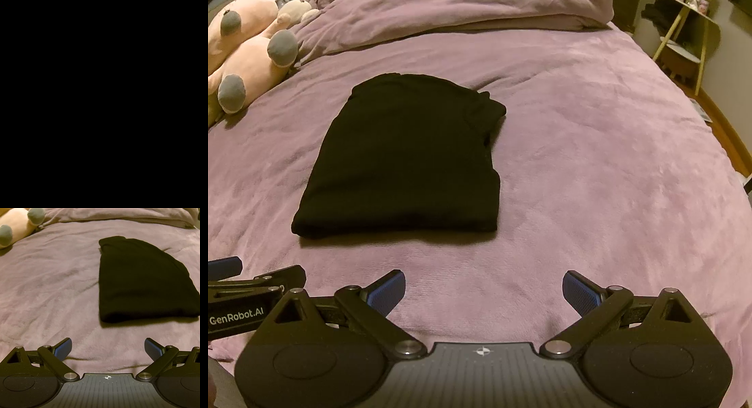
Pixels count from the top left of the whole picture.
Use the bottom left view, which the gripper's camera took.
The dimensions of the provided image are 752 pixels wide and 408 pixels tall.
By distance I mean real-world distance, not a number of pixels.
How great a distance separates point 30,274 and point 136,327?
324mm

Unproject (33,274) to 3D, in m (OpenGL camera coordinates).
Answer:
(-0.196, 0.097, -0.323)

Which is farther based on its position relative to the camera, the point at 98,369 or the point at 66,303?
the point at 66,303

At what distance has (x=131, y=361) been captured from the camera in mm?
186

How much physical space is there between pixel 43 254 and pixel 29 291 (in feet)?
0.555

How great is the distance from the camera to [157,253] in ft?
0.968

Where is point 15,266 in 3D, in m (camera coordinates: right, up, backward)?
(-0.305, 0.150, -0.361)

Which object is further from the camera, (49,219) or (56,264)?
(49,219)

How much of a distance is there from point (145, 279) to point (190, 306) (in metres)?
0.107

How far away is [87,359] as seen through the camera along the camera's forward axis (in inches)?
7.61

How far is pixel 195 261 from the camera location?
33.4cm

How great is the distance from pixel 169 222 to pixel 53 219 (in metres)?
0.640

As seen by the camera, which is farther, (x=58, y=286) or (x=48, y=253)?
(x=48, y=253)

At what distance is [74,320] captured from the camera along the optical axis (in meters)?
0.233

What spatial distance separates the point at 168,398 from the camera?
0.128ft

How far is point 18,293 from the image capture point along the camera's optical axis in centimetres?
28.6

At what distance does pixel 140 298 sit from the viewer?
0.217 metres
